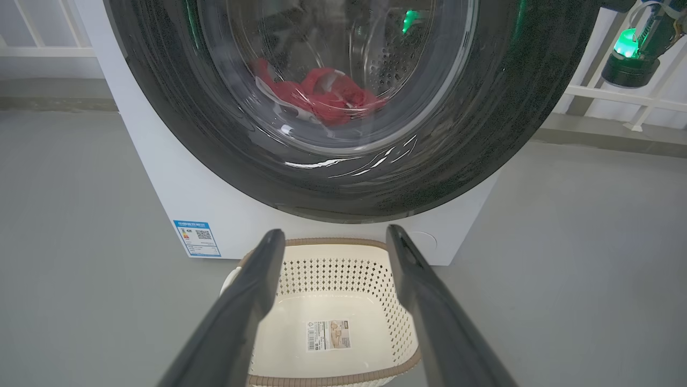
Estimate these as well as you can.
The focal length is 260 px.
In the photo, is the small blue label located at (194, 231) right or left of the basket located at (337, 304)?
Left
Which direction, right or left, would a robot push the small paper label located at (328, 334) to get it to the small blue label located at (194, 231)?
Left
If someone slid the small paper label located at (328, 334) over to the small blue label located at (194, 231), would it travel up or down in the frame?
Up
